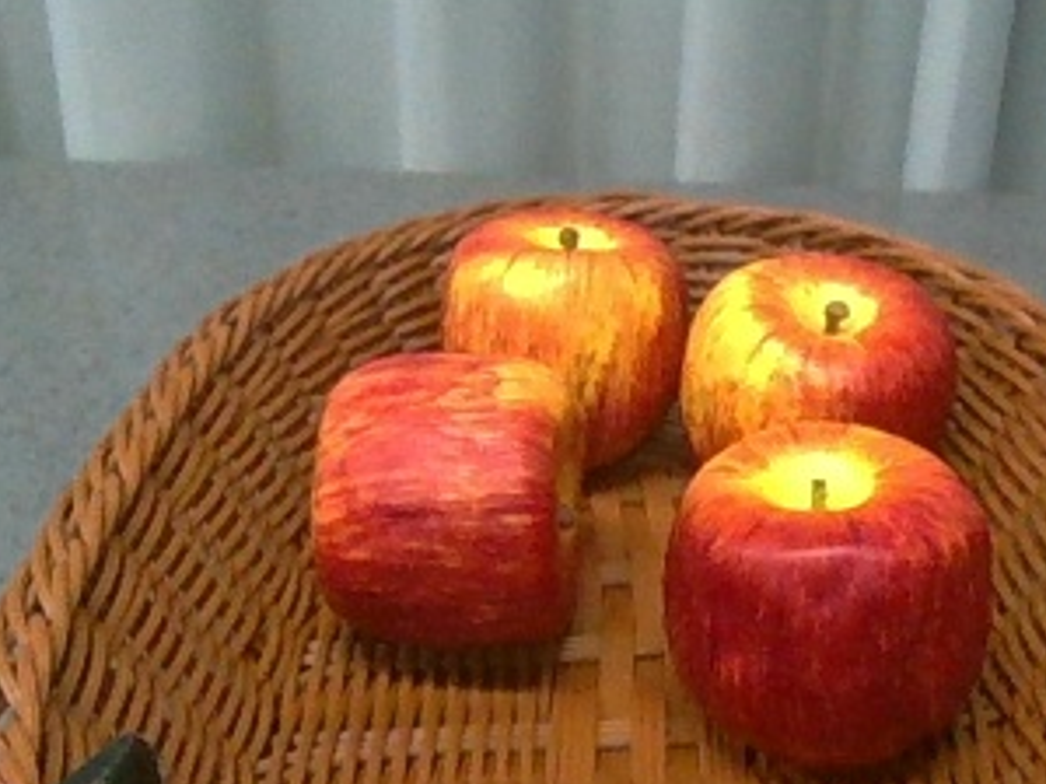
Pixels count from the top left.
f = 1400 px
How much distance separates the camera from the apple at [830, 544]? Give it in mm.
About 263 millimetres
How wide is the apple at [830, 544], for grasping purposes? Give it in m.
About 0.064 metres
